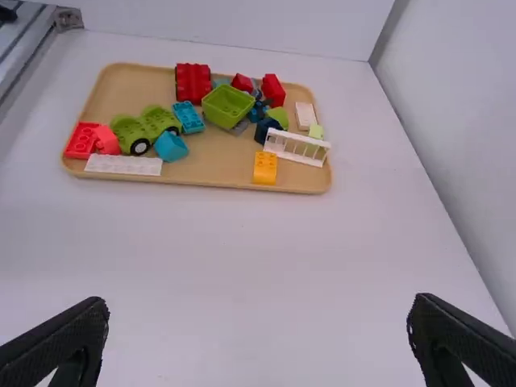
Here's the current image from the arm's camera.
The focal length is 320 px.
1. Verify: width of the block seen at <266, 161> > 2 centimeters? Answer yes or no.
Yes
